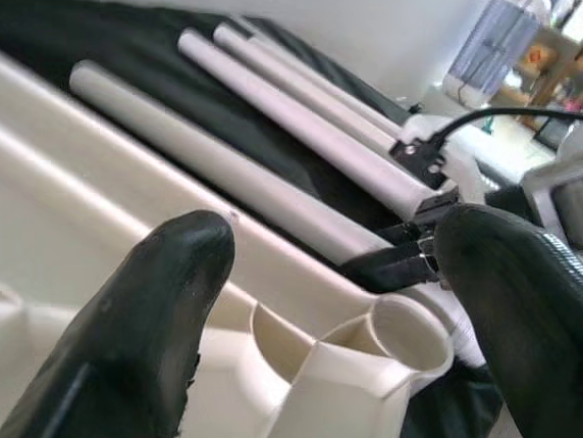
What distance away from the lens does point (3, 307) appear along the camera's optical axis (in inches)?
6.70

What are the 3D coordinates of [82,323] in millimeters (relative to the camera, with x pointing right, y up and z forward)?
(-30, -15, 59)

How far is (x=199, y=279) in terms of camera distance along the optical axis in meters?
0.078

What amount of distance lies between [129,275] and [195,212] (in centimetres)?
2.8

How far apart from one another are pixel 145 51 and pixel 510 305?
456 millimetres

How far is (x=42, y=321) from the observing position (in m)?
0.173

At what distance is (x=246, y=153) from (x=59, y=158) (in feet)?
0.508

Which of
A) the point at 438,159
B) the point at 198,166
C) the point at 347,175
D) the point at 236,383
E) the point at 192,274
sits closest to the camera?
the point at 192,274

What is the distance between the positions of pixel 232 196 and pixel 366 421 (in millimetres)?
180

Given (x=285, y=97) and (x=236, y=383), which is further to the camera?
(x=285, y=97)

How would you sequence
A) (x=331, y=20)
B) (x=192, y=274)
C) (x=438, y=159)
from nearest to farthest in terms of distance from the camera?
1. (x=192, y=274)
2. (x=438, y=159)
3. (x=331, y=20)

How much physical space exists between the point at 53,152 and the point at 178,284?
219 millimetres

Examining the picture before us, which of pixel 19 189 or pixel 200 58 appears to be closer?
pixel 19 189

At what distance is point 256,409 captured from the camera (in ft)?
0.613

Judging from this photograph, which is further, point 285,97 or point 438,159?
point 285,97

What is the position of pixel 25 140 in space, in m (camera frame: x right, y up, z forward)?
(-0.157, 0.046, 0.244)

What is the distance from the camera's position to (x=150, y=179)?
25.8cm

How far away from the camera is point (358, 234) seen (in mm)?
299

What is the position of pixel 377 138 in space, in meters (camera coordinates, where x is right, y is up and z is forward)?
(0.090, 0.085, 0.429)

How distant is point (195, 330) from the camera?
0.258 feet

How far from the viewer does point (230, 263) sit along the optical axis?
100 mm

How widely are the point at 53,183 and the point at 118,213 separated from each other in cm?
3.9

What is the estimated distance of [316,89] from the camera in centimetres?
47.5
